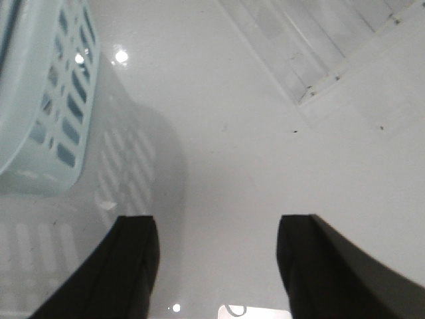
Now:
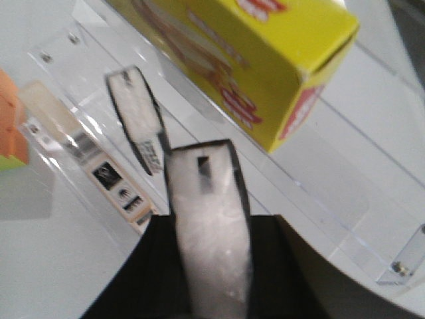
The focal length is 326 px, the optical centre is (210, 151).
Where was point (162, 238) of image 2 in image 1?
on the gripper
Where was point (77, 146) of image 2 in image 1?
out of view
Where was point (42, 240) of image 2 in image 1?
out of view
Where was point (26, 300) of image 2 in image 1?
[132, 26]
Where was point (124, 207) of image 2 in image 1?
out of view
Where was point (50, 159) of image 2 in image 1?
out of view
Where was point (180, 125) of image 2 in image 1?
out of view
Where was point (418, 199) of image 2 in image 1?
out of view
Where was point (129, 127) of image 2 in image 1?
out of view
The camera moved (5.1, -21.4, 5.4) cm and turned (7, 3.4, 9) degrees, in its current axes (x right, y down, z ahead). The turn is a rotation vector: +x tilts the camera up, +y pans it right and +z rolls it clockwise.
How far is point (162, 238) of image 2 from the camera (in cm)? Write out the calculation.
Same point in image 1: it moves with the camera, so can't triangulate
Depth ≈ 10.3 cm
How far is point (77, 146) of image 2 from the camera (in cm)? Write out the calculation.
Same point in image 1: out of view, so can't triangulate
Depth ≈ 27.3 cm
